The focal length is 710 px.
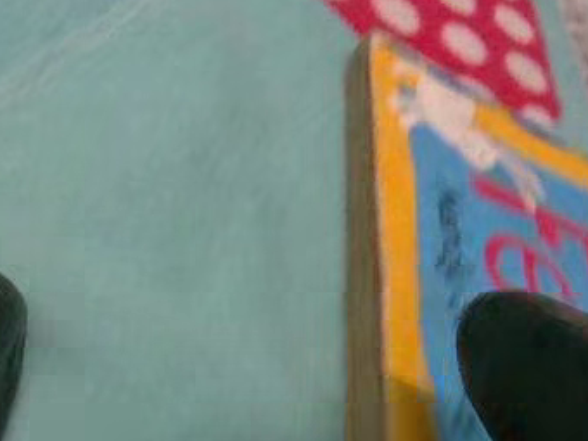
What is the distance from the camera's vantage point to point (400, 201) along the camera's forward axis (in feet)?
0.491

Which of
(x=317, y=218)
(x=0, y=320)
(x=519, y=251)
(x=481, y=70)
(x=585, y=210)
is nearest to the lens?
(x=0, y=320)

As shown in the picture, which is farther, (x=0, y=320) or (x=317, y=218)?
(x=317, y=218)

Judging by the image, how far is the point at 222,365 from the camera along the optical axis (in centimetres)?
10.8

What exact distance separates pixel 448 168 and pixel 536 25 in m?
0.130

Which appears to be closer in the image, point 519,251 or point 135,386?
point 135,386

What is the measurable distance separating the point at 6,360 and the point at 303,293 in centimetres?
5.9

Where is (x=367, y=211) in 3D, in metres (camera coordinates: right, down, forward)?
(0.014, -0.002, 0.146)

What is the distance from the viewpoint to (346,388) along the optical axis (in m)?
0.122

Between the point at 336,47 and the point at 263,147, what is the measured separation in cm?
5.2

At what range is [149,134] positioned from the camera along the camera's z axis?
0.131 meters

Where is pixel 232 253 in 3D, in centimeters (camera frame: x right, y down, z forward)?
(-1.1, 0.6, 12.4)

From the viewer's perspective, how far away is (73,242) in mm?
109

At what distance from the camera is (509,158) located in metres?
0.189

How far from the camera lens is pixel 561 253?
175 millimetres

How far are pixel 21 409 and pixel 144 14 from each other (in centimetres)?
9.3

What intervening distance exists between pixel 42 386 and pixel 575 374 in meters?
0.067

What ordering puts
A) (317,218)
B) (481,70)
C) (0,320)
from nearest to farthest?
(0,320)
(317,218)
(481,70)

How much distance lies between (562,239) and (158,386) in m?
0.117

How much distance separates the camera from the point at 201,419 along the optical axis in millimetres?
101

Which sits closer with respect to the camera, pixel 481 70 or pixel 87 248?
pixel 87 248

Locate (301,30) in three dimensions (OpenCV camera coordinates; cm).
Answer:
(0.1, -4.8, 18.1)

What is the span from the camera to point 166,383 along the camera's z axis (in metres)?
0.101
